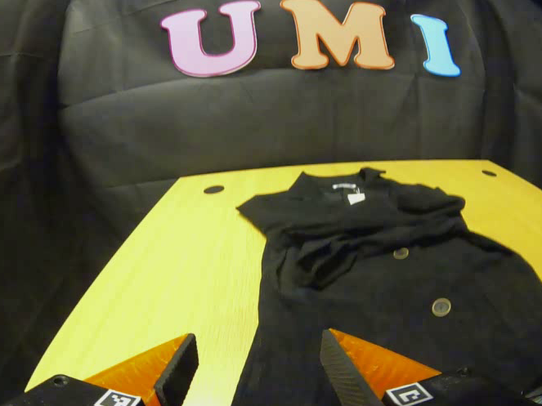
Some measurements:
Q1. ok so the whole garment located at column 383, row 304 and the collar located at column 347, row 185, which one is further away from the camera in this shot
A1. the collar

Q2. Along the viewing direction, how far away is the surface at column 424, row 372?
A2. 7.0 centimeters

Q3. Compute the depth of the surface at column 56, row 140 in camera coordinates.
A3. 61.6 centimeters

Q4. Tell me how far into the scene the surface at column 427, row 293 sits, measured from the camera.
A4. 24.3 centimeters

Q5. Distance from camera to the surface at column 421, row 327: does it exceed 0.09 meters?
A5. yes

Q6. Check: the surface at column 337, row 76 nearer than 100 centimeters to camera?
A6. yes

